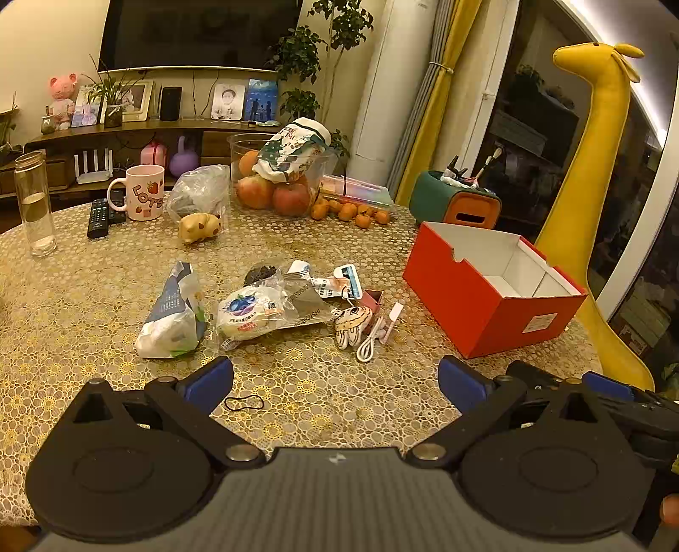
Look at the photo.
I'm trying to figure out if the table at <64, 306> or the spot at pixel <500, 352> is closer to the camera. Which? the table at <64, 306>
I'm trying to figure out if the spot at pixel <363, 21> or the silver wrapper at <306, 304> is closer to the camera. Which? the silver wrapper at <306, 304>
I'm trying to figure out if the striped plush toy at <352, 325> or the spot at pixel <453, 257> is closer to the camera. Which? the striped plush toy at <352, 325>
